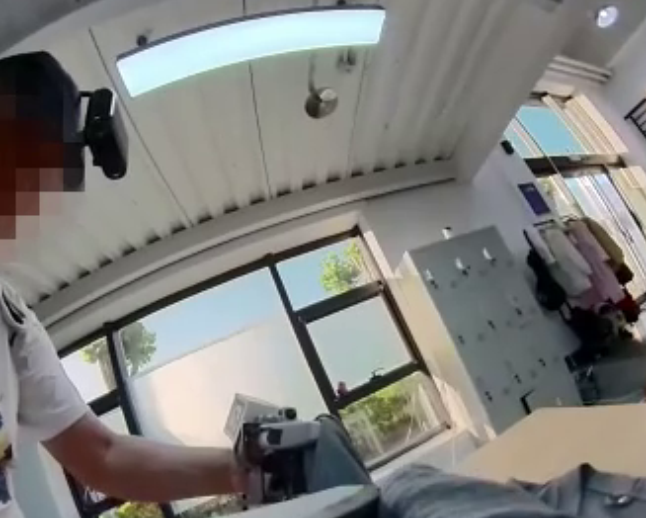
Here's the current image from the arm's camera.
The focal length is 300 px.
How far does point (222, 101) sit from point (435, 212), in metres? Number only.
2.10
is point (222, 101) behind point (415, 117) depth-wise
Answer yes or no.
No.
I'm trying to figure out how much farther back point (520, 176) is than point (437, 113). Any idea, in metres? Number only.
0.74
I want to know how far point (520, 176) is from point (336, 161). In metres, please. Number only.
2.36
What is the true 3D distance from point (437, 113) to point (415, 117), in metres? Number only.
0.22
